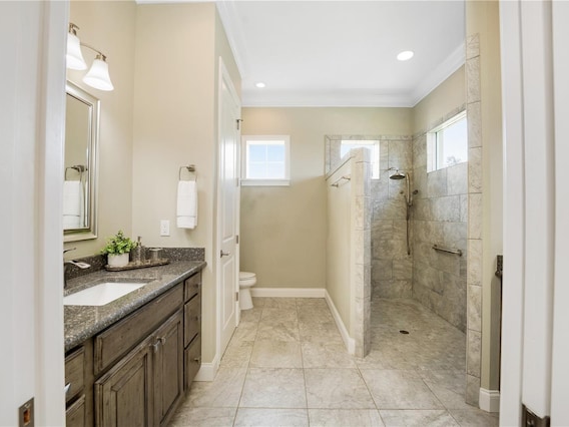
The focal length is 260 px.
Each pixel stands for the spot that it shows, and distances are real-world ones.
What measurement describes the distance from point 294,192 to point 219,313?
84.6 inches

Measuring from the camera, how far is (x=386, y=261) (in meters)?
3.80

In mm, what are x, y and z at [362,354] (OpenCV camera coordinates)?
(668, 1210, 2235)

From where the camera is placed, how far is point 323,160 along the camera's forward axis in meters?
3.83

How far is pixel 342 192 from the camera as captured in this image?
272 centimetres

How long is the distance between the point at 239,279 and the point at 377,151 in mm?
2664

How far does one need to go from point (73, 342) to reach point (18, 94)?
77 centimetres

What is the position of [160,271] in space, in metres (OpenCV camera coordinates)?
(-0.78, 0.37, 1.66)

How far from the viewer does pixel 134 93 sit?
2.00 meters

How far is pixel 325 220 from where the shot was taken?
382 cm

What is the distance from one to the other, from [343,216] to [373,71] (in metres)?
1.88

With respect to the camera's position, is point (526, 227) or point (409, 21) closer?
point (526, 227)

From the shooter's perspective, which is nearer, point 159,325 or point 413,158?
point 159,325

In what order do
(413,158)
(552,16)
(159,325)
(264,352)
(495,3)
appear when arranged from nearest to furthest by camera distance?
1. (552,16)
2. (159,325)
3. (495,3)
4. (264,352)
5. (413,158)

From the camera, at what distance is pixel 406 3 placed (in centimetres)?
217

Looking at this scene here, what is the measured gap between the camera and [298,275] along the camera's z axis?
12.6 feet

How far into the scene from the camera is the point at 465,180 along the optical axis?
8.86ft

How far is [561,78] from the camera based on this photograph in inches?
13.3

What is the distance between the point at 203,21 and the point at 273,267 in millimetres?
2960

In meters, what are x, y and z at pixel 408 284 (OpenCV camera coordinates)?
(1.80, 1.03, 3.77)

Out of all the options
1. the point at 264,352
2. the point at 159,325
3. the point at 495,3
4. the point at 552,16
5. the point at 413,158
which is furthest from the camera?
the point at 413,158

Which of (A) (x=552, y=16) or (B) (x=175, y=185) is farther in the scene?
(B) (x=175, y=185)

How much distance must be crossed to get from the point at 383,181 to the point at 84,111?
346 centimetres
